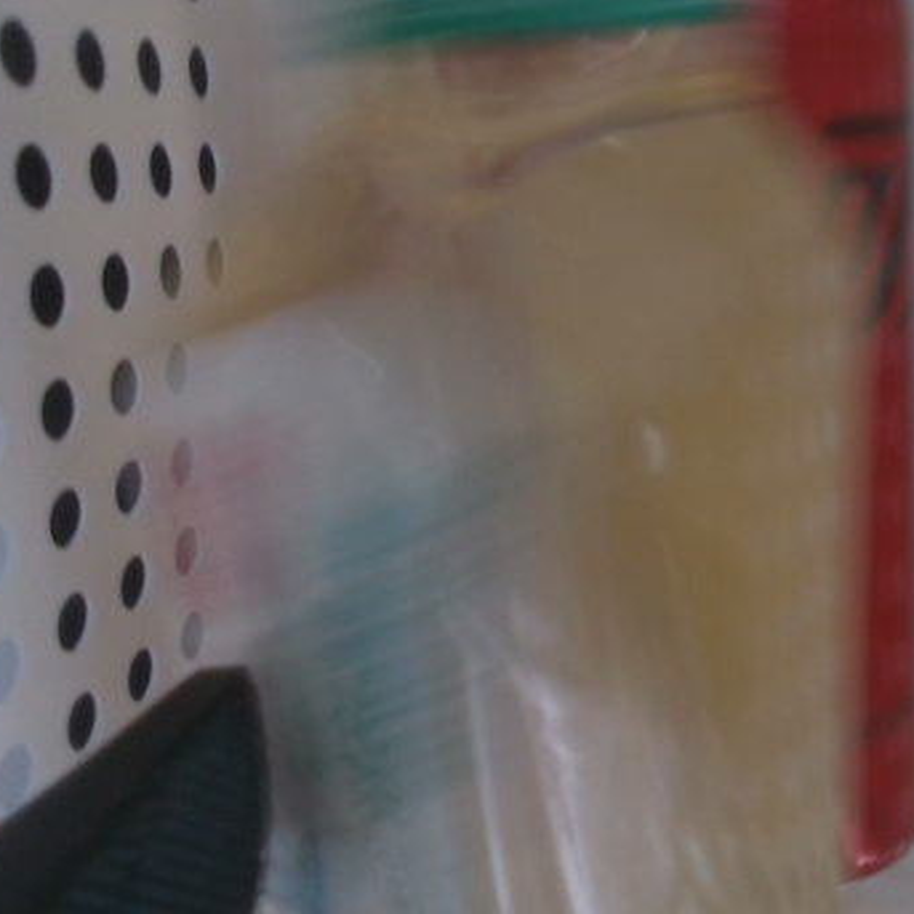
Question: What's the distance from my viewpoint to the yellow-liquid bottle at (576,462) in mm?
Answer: 218

